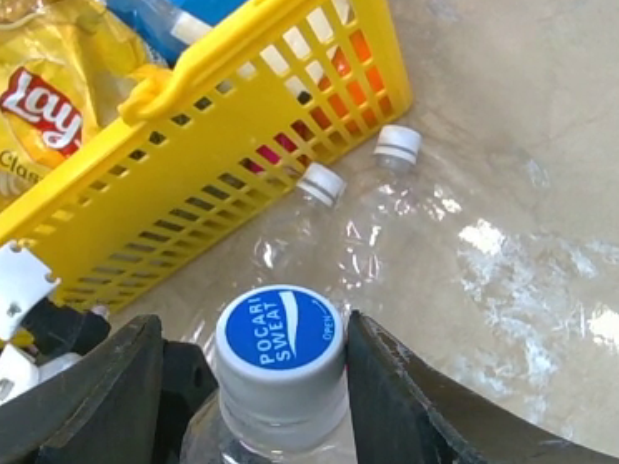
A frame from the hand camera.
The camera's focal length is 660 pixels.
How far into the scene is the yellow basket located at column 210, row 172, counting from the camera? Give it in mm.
437 millimeters
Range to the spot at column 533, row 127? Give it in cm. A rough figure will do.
49 centimeters
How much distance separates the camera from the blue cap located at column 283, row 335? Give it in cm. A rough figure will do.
15 centimeters
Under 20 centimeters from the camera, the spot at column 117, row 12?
no
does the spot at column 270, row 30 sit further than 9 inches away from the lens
yes
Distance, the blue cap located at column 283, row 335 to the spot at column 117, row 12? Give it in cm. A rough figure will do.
36 centimeters
